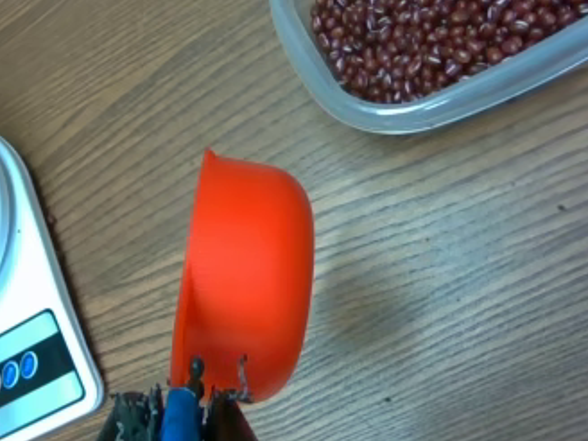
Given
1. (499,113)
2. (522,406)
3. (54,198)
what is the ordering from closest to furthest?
(522,406) → (499,113) → (54,198)

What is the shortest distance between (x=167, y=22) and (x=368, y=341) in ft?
0.747

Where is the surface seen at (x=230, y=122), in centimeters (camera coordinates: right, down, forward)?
(-3.8, -5.7, 33.8)

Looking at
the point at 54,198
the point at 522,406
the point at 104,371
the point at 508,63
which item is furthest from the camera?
the point at 54,198

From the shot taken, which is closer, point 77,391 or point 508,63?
point 508,63

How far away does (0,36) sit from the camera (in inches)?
15.48

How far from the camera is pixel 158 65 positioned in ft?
1.169

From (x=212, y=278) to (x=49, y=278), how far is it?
24.0 cm

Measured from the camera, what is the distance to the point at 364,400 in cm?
29.4

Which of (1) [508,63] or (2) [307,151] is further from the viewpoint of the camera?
(2) [307,151]

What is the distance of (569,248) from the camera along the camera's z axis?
286 millimetres

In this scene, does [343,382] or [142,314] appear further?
[142,314]

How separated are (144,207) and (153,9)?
0.131 metres

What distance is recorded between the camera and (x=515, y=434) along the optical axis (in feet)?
0.909

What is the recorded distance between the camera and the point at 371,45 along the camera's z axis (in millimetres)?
288

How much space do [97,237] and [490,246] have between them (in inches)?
8.54

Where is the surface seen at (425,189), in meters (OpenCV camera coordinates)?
(0.064, -0.016, 0.306)

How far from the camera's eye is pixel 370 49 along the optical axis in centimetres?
28.7

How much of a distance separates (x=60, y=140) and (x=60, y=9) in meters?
0.098

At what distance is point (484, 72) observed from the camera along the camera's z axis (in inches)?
9.32

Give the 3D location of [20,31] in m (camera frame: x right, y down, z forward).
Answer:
(-0.196, -0.136, 0.390)

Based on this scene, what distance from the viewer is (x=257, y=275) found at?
122 millimetres

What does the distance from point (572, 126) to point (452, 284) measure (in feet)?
0.302
